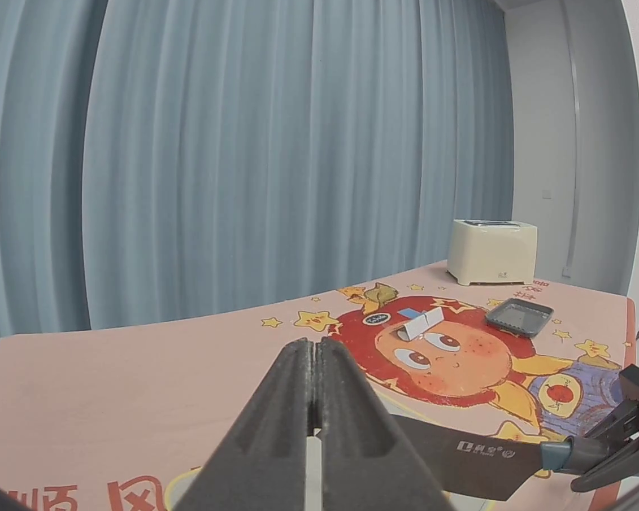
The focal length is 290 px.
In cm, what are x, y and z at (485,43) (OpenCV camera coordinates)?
(144.6, -170.4, 186.1)

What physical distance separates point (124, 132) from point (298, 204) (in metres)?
0.682

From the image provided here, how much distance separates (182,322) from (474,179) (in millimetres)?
2143

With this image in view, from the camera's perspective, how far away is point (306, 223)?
3.851 feet

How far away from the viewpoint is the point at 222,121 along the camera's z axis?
2.943ft

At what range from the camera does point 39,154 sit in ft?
1.892

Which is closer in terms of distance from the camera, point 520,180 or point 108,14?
point 108,14

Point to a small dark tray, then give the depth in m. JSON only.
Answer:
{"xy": [519, 315], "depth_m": 0.543}

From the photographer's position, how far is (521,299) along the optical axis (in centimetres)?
62.9

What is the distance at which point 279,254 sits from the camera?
117.1 cm

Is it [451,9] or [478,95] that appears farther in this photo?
[478,95]

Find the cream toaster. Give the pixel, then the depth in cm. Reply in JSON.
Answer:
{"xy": [494, 252], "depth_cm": 70.8}

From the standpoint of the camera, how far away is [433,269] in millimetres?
882

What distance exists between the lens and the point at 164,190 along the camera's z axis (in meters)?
0.852

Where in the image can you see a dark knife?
[470,451]

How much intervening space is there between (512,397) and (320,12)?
1.395m

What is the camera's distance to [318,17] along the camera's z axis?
3.183 feet

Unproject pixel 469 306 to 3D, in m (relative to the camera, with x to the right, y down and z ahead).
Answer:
(0.325, 0.120, 0.610)

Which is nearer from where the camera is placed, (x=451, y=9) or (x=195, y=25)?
(x=195, y=25)

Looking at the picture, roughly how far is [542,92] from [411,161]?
75.70 inches
